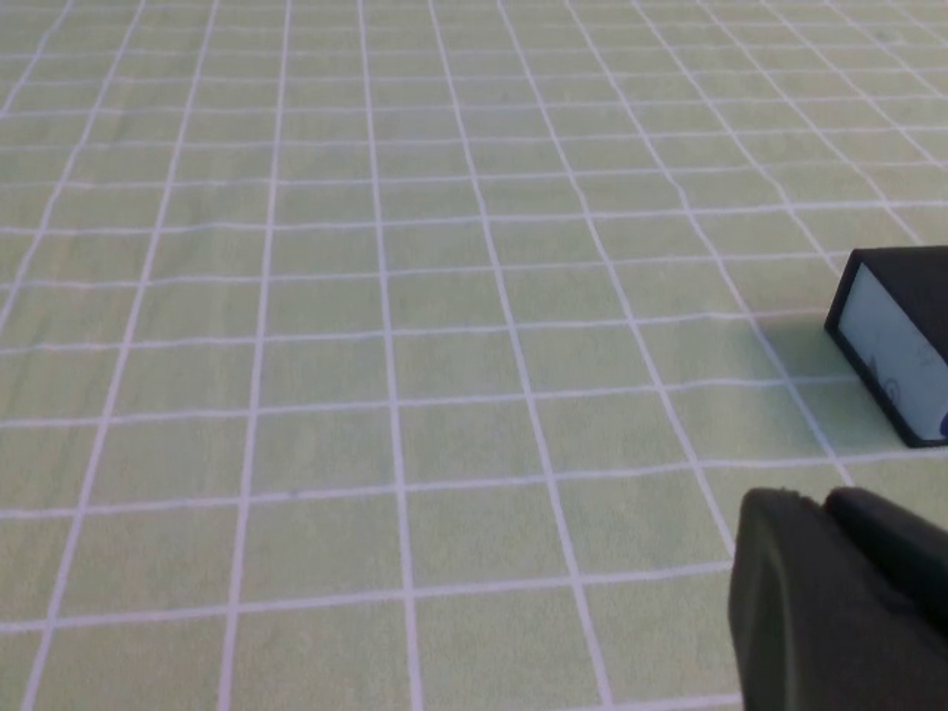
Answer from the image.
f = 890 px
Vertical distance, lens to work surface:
212 mm
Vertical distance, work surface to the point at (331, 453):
0 mm
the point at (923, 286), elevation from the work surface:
36 mm
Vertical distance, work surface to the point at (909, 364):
18 mm
